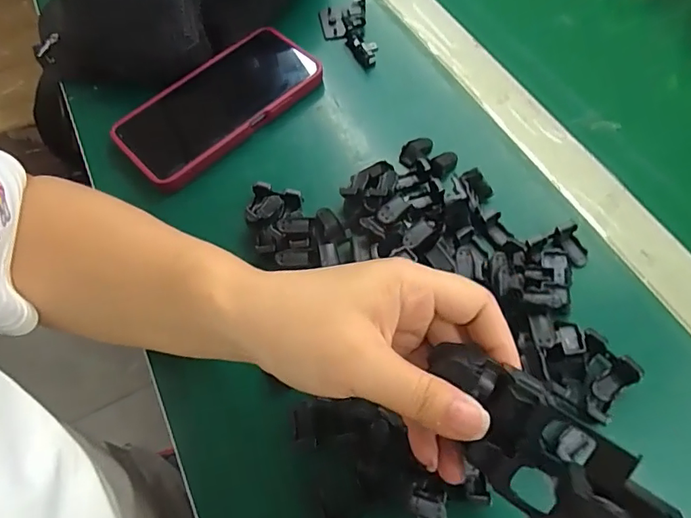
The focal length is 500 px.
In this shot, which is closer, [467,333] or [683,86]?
[467,333]

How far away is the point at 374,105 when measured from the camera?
15.65 inches

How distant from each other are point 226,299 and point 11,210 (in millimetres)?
145

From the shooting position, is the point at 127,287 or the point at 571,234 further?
the point at 571,234

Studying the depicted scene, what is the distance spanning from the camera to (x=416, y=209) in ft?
1.12

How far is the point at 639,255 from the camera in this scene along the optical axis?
0.33 metres

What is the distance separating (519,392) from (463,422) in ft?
0.08

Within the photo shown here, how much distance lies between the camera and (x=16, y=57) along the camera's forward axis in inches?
25.90

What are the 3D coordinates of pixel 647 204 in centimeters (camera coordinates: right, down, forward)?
(21.0, -3.9, 35.0)

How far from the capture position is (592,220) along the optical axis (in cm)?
34.4

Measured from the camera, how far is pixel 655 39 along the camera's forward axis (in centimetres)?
46.0

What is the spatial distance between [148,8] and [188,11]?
35 millimetres

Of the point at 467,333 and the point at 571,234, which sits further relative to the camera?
the point at 571,234

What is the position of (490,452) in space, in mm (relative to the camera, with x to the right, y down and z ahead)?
(59, 78, 213)

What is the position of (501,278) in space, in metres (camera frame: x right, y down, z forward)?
(0.094, 0.010, 0.307)

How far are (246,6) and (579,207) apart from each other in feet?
1.01

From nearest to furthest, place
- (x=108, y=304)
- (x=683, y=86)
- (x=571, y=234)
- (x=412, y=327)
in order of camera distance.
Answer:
(x=412, y=327), (x=108, y=304), (x=571, y=234), (x=683, y=86)

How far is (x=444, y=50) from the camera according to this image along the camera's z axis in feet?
1.37

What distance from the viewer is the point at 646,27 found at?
467 millimetres

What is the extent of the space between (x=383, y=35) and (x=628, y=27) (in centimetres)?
25.0

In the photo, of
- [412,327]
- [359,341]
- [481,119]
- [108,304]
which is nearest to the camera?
[359,341]

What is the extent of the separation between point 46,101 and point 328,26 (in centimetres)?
27.7

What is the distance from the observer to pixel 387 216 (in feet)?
1.06
